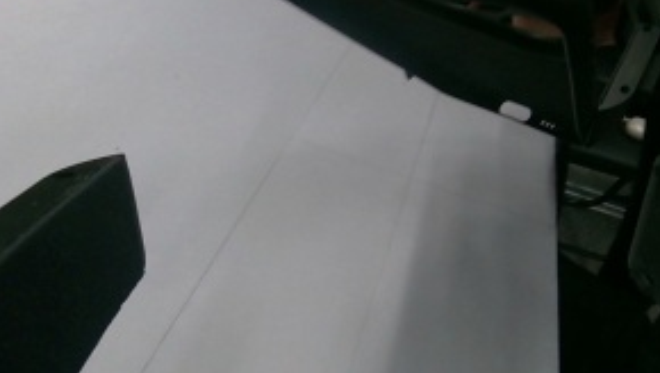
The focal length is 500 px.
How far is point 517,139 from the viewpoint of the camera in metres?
0.41

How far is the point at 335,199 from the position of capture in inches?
13.04

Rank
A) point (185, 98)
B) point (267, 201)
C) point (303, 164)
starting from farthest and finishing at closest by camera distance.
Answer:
point (185, 98) > point (303, 164) > point (267, 201)

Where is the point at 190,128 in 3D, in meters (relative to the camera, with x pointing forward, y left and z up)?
(0.361, 0.099, 0.041)

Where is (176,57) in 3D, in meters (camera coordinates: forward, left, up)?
(0.421, 0.126, 0.106)

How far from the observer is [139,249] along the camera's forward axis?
0.09 m

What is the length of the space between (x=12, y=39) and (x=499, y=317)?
1.369ft

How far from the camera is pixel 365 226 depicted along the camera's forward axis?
31.8 cm

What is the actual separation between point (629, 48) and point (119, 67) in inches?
14.06

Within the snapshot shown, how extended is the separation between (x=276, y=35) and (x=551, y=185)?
279 millimetres

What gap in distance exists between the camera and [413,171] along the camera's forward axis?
36.3cm

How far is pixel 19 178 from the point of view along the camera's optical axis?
0.30 metres

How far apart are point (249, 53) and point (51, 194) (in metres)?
0.39

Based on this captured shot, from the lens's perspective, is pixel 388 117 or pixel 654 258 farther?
pixel 388 117

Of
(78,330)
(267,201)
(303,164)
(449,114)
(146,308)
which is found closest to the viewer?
(78,330)

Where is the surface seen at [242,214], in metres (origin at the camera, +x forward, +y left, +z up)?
(0.310, 0.054, -0.018)

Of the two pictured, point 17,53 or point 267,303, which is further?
point 17,53

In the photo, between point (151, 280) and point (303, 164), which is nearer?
point (151, 280)

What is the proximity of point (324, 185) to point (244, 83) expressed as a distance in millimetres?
127

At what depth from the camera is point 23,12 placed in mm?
436

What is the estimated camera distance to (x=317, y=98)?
41.0cm

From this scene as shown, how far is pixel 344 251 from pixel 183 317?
100 millimetres

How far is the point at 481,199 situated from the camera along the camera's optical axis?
35.2 cm
